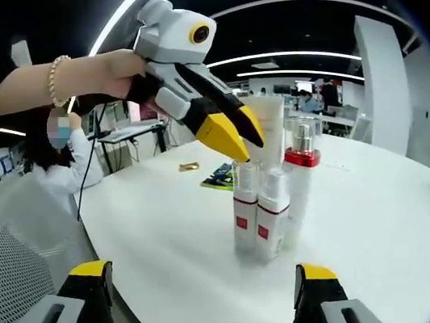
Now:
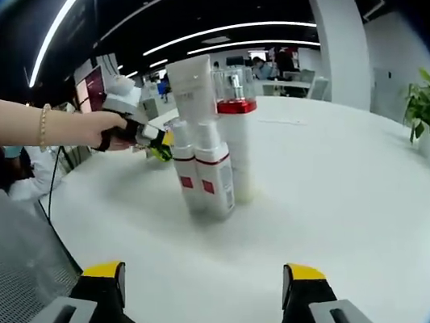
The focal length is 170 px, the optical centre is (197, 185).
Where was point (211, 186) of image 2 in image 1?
[266, 233]
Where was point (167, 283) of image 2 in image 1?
[203, 315]
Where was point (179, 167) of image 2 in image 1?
[238, 207]
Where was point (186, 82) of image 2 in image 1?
[257, 123]
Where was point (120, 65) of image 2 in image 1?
hidden
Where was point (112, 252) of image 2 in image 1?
[149, 272]
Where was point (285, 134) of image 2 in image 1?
[330, 179]
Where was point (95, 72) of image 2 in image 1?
hidden
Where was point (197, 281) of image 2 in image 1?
[232, 317]
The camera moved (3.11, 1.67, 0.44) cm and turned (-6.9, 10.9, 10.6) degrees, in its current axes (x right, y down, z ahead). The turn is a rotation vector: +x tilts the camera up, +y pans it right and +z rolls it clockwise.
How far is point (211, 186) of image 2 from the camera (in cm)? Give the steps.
In image 1: (266, 233)
Lens distortion: too large to triangulate
Depth by eye ≈ 17.5 cm
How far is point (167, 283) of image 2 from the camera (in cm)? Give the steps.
In image 1: (203, 315)
Lens distortion: too large to triangulate
Depth by eye ≈ 15.0 cm
